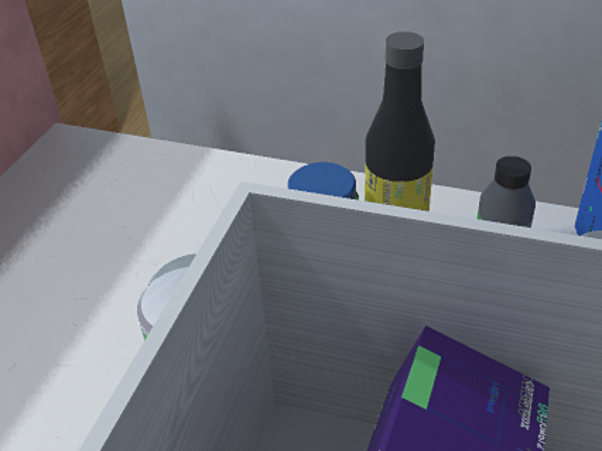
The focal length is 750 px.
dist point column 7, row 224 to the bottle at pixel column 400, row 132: 434 mm
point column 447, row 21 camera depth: 928 mm
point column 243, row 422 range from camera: 531 mm
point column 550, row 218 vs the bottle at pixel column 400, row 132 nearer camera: the bottle at pixel column 400, row 132
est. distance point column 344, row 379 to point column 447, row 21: 544 mm
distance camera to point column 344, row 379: 558 mm
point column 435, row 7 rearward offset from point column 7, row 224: 124 mm
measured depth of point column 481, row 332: 481 mm
